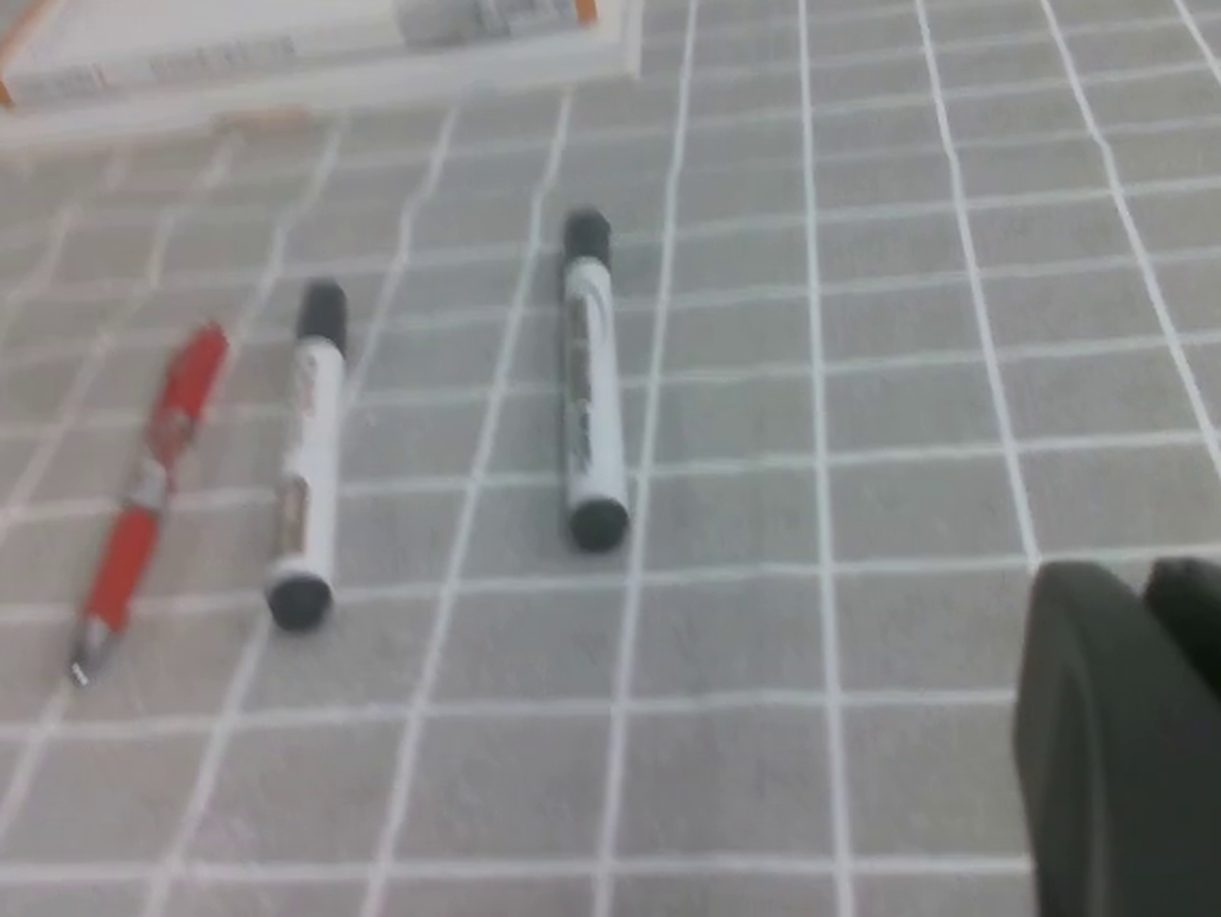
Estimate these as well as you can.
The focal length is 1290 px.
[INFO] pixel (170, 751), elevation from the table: 0.0 cm.
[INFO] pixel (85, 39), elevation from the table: 4.3 cm.
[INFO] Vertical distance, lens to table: 23.3 cm.
